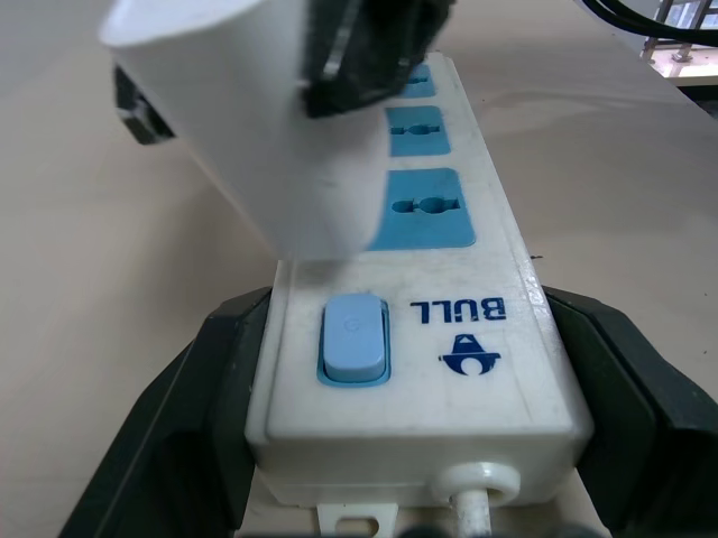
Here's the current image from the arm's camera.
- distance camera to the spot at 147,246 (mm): 157
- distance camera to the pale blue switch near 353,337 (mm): 77
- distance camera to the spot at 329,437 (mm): 69
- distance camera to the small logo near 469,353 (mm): 77
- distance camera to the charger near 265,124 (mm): 57
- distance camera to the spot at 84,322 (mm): 133
